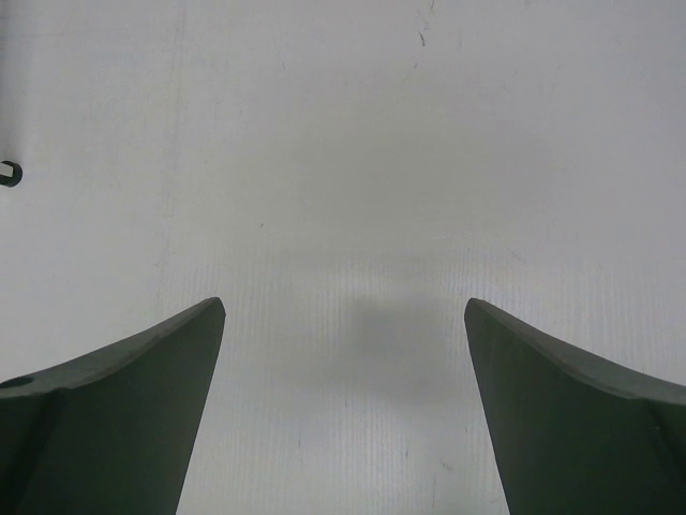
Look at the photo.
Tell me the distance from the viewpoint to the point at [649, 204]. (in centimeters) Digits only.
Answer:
30.2
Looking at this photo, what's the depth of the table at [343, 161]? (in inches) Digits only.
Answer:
13.3
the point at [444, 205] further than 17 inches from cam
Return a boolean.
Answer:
false
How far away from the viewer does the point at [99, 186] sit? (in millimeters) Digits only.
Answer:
371
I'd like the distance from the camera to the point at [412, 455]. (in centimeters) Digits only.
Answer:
30.8
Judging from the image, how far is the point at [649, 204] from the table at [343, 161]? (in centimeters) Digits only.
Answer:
22.9
